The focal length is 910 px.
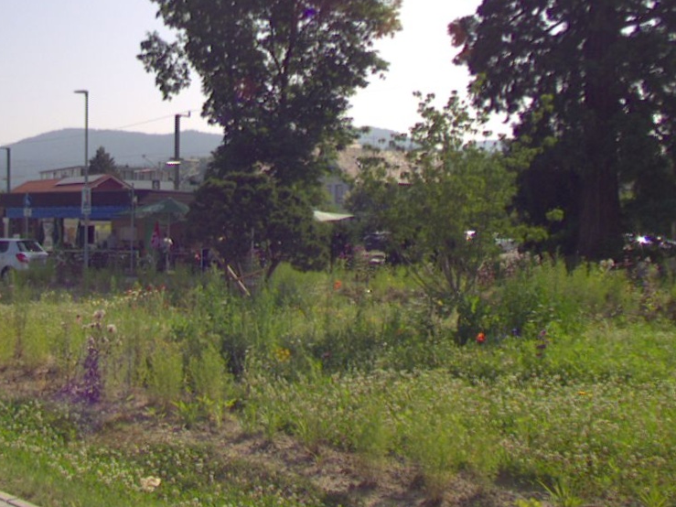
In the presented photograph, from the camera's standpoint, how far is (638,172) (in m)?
35.8

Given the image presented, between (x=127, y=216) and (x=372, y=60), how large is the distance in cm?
1194

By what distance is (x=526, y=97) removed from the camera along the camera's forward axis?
1678 inches

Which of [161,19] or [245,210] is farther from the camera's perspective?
[161,19]

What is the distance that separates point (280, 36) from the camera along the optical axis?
1428 inches

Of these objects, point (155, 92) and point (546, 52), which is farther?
point (155, 92)

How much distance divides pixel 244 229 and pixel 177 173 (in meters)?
52.6

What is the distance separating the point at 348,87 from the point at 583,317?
26.0 meters

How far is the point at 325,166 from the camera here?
3615 centimetres

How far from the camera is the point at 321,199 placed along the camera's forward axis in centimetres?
4577

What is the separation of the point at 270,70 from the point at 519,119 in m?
11.5

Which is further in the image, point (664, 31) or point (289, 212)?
point (664, 31)

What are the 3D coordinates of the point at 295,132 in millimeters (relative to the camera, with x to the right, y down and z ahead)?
(-1619, -4379, 34030)

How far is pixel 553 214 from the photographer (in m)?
9.91

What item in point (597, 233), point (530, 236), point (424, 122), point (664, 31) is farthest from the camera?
point (597, 233)

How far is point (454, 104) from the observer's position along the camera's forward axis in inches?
409

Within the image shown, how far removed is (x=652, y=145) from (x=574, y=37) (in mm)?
5552

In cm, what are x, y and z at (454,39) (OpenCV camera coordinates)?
(495, -910, 4123)

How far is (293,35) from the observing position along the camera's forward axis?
3794 centimetres

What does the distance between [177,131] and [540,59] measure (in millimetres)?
35842

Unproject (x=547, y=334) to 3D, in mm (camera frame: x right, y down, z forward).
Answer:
(1710, 646, 8327)

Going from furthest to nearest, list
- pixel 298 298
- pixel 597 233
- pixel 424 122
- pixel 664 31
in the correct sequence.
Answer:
pixel 597 233 > pixel 664 31 > pixel 298 298 > pixel 424 122

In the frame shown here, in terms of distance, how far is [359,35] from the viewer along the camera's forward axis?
34104mm
